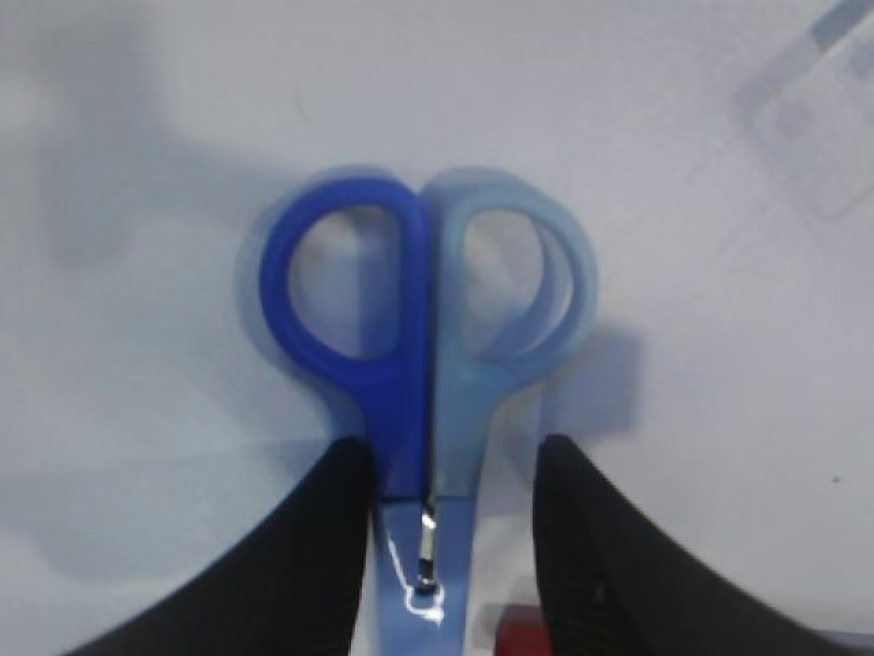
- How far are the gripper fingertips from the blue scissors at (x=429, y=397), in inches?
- about 0.7 inches
